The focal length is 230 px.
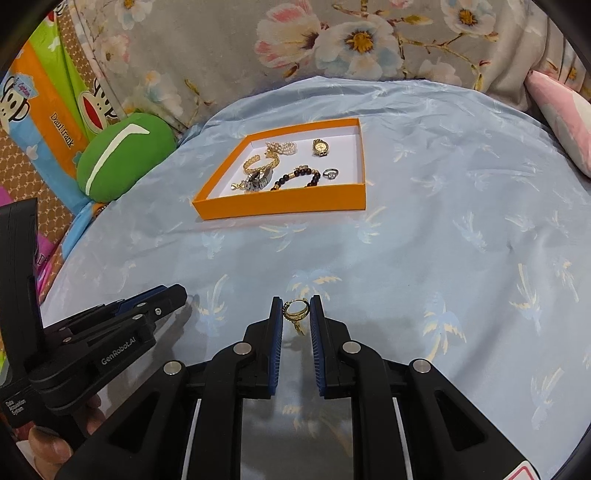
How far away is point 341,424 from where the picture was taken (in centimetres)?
10.4

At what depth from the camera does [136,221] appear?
354 millimetres

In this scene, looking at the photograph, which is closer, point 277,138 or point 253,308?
point 253,308

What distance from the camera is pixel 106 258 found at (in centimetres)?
30.5

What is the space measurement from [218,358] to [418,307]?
133mm

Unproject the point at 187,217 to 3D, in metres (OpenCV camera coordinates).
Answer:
(-0.158, -0.044, 0.303)

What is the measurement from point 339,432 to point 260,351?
8.3cm

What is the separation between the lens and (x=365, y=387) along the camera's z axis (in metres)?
0.06

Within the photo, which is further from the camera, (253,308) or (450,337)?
(253,308)

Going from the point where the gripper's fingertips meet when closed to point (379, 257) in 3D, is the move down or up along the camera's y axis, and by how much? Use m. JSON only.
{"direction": "up", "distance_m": 0.029}

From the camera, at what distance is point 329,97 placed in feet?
1.40

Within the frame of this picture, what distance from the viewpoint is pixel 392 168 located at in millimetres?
260

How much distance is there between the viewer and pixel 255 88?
51.3cm

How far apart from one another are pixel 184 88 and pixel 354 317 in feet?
2.37

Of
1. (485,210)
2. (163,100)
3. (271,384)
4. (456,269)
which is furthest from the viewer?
(163,100)

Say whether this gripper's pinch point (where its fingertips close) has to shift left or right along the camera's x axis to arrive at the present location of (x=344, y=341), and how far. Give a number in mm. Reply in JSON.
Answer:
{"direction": "right", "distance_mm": 18}

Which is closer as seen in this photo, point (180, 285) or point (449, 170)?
point (180, 285)

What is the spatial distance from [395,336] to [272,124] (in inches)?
19.67

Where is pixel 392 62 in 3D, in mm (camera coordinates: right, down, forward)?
(241, -470, 397)

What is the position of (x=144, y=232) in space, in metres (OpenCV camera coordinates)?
(-0.247, -0.025, 0.312)

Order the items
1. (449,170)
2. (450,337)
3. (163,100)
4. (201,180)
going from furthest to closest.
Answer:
(163,100), (201,180), (449,170), (450,337)

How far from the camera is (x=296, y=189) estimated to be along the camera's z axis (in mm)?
219

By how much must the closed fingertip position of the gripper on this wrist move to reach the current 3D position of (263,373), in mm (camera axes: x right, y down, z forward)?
(-12, 6, -60)

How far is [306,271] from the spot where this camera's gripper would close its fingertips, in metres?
0.06

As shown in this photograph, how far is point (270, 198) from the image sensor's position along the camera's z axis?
0.766ft

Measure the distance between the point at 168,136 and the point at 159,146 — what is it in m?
0.05

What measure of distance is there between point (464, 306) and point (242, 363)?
5.95 inches
